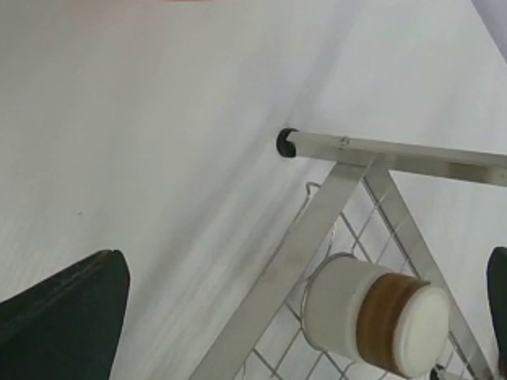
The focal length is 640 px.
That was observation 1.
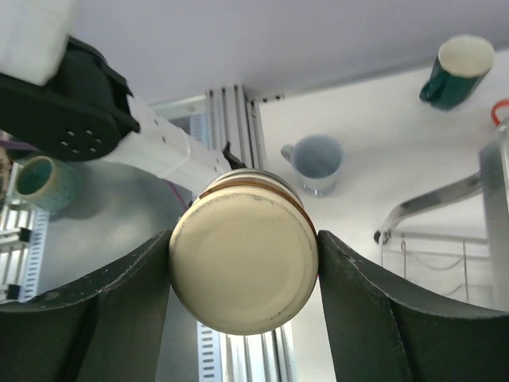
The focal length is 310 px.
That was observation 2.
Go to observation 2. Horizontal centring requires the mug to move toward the left.
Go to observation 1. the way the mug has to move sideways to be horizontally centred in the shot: left.
